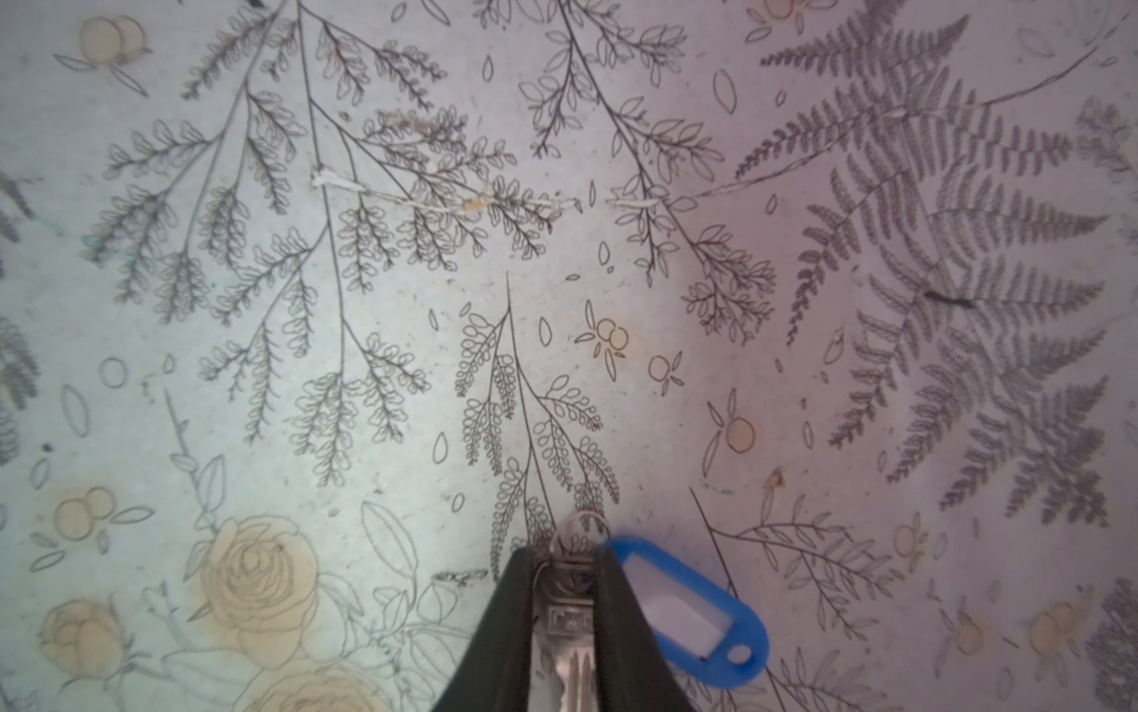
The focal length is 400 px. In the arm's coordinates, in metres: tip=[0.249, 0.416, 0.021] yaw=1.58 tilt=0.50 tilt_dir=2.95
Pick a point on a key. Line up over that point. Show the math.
Key: at (569, 616)
Where the gripper would land: (555, 562)
Gap right in the image: about 0.003 m
Gap up in the image: about -0.012 m
Image right, in the arm's axes = (cos(yaw), sin(yaw)) = (cos(1.58), sin(1.58)) = (-0.009, 1.000)
Image up, in the arm's axes = (-sin(yaw), cos(yaw)) = (-1.000, -0.009)
Move = gap right * image right + gap up * image up = 0.003 * (-0.009, 1.000) + (-0.012) * (-1.000, -0.009) = (0.012, 0.003) m
Goal = tip + move = (0.249, 0.416) + (0.012, 0.003) = (0.261, 0.419) m
Distance to move = sqrt(0.012^2 + 0.003^2) = 0.012 m
Lined up to begin with (within 0.02 m)? 0.012 < 0.02, so yes
